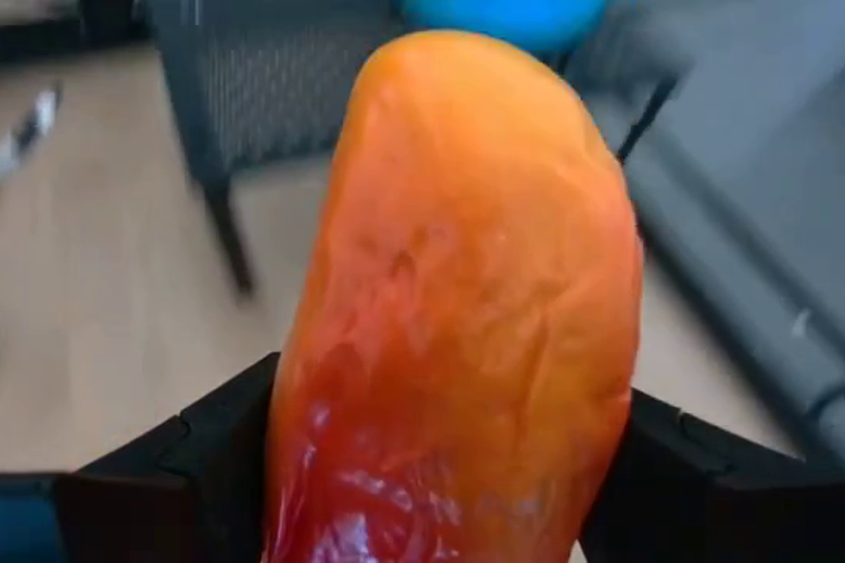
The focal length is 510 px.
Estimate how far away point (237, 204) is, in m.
0.416
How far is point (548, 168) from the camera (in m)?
0.066
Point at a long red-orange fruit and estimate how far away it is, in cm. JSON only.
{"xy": [451, 399], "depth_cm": 6.6}
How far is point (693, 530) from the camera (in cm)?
5.8
